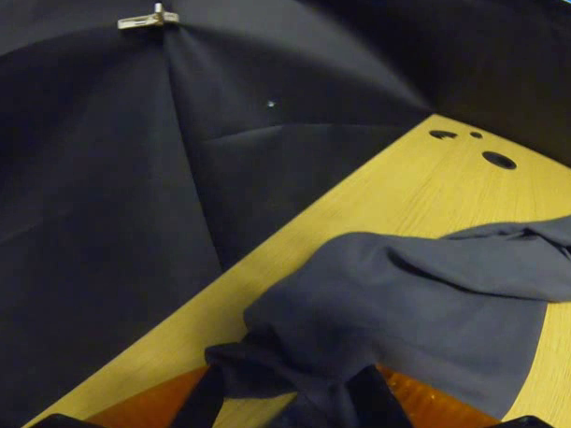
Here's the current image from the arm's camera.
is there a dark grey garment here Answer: Yes.
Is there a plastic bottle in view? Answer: No.
